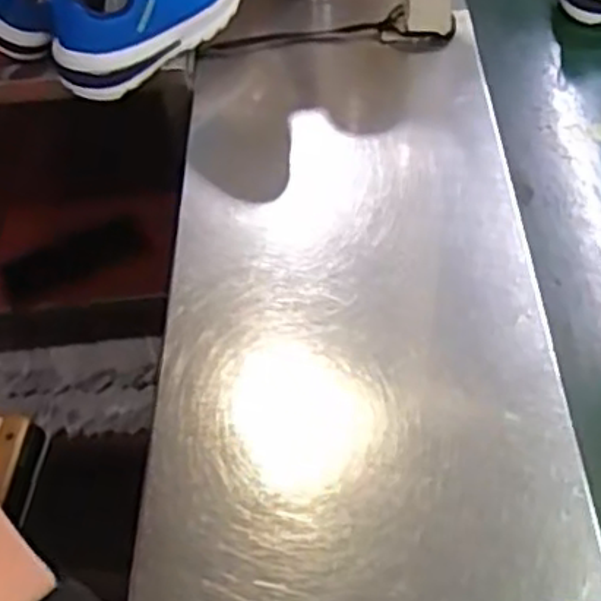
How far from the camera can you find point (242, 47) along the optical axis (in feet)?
2.683

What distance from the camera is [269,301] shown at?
62.7 cm

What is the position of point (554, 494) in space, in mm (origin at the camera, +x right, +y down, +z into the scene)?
(149, 113, 518)

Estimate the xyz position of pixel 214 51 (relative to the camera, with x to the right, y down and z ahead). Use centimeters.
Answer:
(-8.3, -23.9, 82.2)

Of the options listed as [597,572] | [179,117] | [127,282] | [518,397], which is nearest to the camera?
[597,572]

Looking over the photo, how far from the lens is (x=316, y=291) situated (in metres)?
0.641

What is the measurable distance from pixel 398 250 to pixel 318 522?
0.713 ft

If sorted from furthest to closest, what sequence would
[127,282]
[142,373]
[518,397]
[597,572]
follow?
[142,373]
[127,282]
[518,397]
[597,572]

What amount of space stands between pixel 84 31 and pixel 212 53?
0.522ft

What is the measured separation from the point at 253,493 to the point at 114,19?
397 mm

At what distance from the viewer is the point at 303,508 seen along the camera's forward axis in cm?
54.4

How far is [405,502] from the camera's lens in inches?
21.11

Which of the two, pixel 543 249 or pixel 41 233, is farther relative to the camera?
pixel 41 233

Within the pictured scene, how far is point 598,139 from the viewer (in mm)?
740

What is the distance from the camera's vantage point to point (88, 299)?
3.314 ft

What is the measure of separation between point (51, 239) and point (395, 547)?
0.676 metres

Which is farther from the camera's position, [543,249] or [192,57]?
[192,57]

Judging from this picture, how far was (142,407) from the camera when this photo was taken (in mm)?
1242

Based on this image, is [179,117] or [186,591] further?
[179,117]

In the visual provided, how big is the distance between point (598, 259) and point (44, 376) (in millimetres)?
809

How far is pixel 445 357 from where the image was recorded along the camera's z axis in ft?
1.939

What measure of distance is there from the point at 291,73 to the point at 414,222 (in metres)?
0.242

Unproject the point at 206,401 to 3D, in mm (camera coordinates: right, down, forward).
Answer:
(-60, 64, 592)
